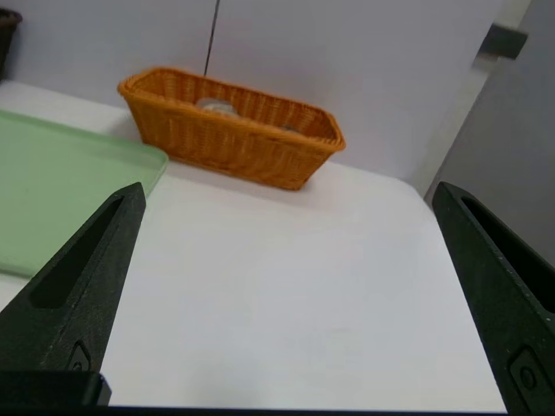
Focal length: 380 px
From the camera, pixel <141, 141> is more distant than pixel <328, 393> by 28 cm.
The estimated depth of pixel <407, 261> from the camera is 45 cm.
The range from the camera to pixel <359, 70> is 61 cm.
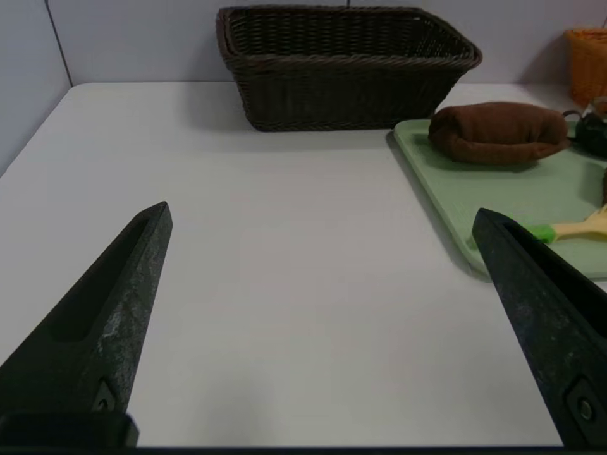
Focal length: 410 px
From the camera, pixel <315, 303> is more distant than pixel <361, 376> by 4 cm.
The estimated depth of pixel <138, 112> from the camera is 52 cm.
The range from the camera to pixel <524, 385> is 26 cm.
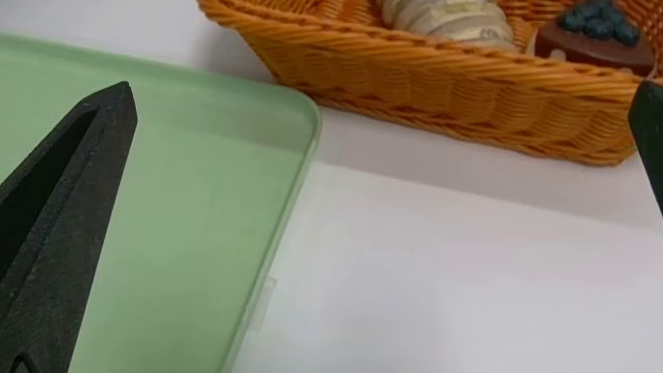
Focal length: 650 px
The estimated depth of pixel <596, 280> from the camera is 34 cm.
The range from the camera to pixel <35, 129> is 40 cm.
